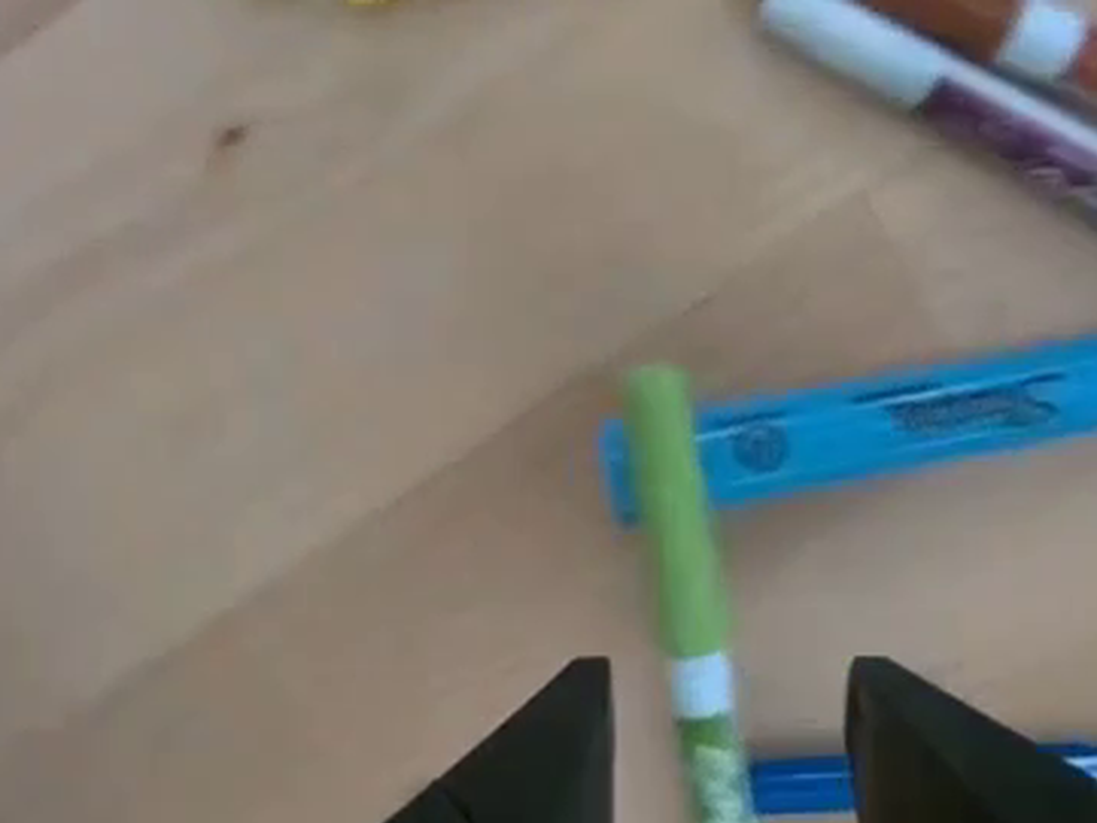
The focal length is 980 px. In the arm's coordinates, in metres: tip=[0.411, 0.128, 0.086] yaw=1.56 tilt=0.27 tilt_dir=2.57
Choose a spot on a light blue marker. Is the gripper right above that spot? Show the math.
Light blue marker: at (958, 411)
Spot straight below the gripper: (619, 588)
Gap right in the image ≈ 0.053 m
Gap up in the image ≈ 0.033 m
Image right, in the arm's axes = (cos(yaw), sin(yaw)) = (cos(1.56), sin(1.56)) = (0.011, 1.000)
Image up, in the arm's axes = (-sin(yaw), cos(yaw)) = (-1.000, 0.011)
Move = gap right * image right + gap up * image up = 0.053 * (0.011, 1.000) + 0.033 * (-1.000, 0.011) = (-0.032, 0.053) m
New position = tip + move = (0.411, 0.128) + (-0.032, 0.053) = (0.379, 0.181) m
Length of the move = sqrt((-0.032)^2 + 0.053^2) = 0.062 m
Lined up (within 0.02 m)? 0.062 >= 0.02, so no
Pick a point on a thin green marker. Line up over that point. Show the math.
Thin green marker: at (688, 657)
Spot straight below the gripper: (619, 588)
Gap right in the image ≈ 0.008 m
Gap up in the image ≈ -0.008 m
Image right, in the arm's axes = (cos(yaw), sin(yaw)) = (cos(1.56), sin(1.56)) = (0.011, 1.000)
Image up, in the arm's axes = (-sin(yaw), cos(yaw)) = (-1.000, 0.011)
Move = gap right * image right + gap up * image up = 0.008 * (0.011, 1.000) + (-0.008) * (-1.000, 0.011) = (0.008, 0.008) m
New position = tip + move = (0.411, 0.128) + (0.008, 0.008) = (0.419, 0.136) m
Length of the move = sqrt(0.008^2 + 0.008^2) = 0.011 m
Lined up before moving (within 0.02 m)? 0.011 < 0.02, so yes
